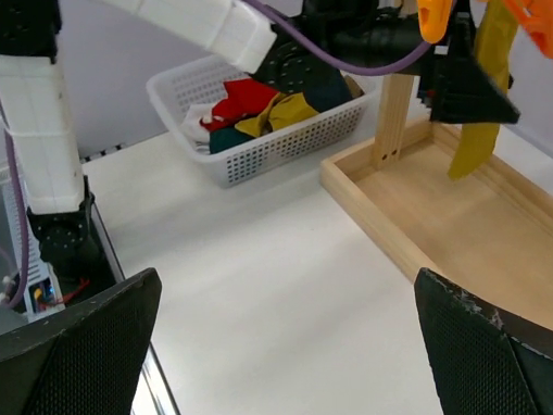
distance from camera to the spot at x=501, y=58? Measure in inches.
16.7
Is it the spot at x=218, y=341 or the spot at x=124, y=406 that's closer to the camera?
spot at x=124, y=406
the spot at x=492, y=253 further from lens than the spot at x=252, y=190
No
Estimate the distance between the camera and the spot at x=246, y=353. Measure in inches.
20.6
